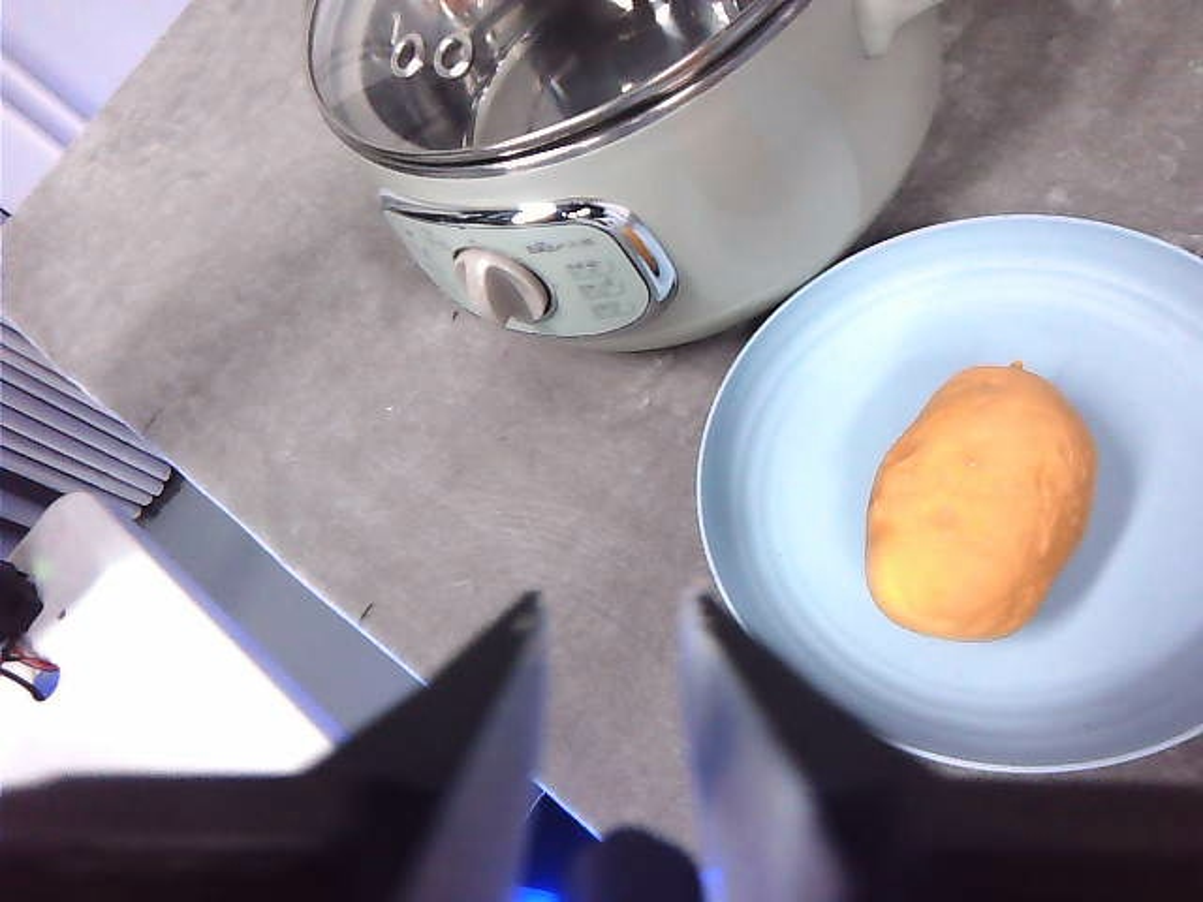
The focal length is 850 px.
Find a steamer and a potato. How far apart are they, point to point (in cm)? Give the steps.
Steamer: pixel (752, 168), depth ~ 28.8 cm
Potato: pixel (982, 502), depth ~ 24.9 cm
Gap in the image plane ~ 12.6 cm
Depth gap = 28.8 - 24.9 = 3.9 cm
Straight-line distance = sqrt(gap in the image plane**2 + depth gap**2) = sqrt(12.6**2 + 3.9**2) = 13.2 cm
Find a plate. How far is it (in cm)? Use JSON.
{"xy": [792, 451], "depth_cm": 33.5}
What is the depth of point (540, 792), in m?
0.321
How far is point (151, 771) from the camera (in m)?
0.393
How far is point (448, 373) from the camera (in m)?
0.430
